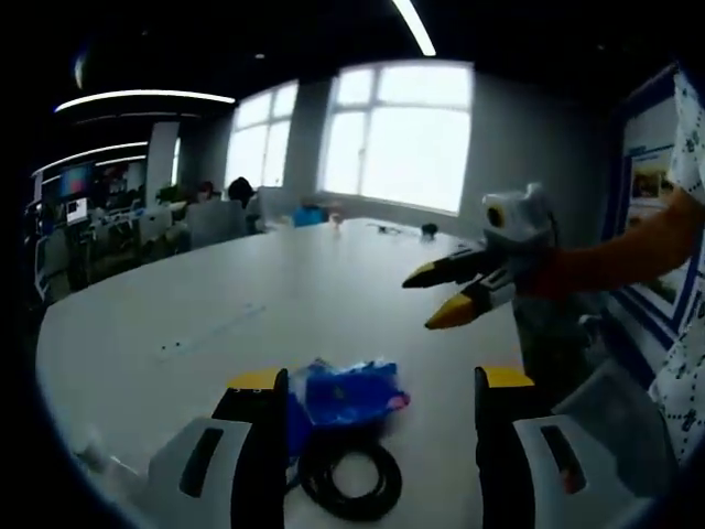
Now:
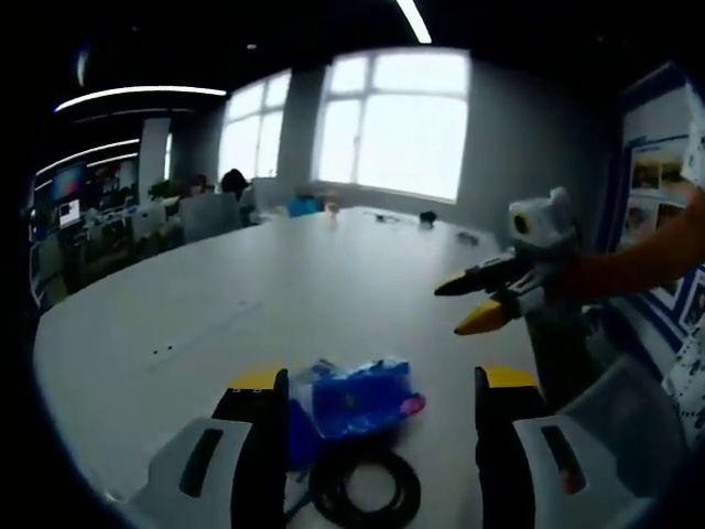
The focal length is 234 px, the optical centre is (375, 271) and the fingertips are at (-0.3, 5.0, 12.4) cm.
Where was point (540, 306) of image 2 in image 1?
[517, 308]
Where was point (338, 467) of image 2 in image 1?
[326, 455]
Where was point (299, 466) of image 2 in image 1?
[292, 454]
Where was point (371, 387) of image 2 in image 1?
[361, 384]
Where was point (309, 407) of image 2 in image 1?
[303, 398]
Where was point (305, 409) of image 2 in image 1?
[300, 400]
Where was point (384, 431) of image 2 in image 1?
[370, 423]
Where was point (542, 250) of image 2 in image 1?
[516, 244]
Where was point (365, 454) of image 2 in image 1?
[352, 444]
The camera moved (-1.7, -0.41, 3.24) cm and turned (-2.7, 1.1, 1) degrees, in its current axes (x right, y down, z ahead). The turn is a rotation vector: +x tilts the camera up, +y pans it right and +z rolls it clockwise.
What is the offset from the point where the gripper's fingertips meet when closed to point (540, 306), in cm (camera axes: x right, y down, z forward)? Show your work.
In image 1: (517, 308)
Lens distortion: too large to triangulate
Estimated depth ≈ 19.6 cm
Right of the camera ≈ 17.0 cm
Down from the camera ≈ 3.6 cm
Offset = (right, down, depth) - fingertips = (17.0, 3.6, 19.6) - (-0.3, 5.0, 12.4) = (17.3, -1.4, 7.2) cm
Between the fingers? no
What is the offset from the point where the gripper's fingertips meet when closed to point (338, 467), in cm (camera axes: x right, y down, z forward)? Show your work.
In image 1: (326, 455)
Lens distortion: too large to triangulate
Estimated depth ≈ 17.7 cm
Right of the camera ≈ -3.8 cm
Down from the camera ≈ 20.3 cm
Offset = (right, down, depth) - fingertips = (-3.8, 20.3, 17.7) - (-0.3, 5.0, 12.4) = (-3.5, 15.3, 5.3) cm
Between the fingers? no
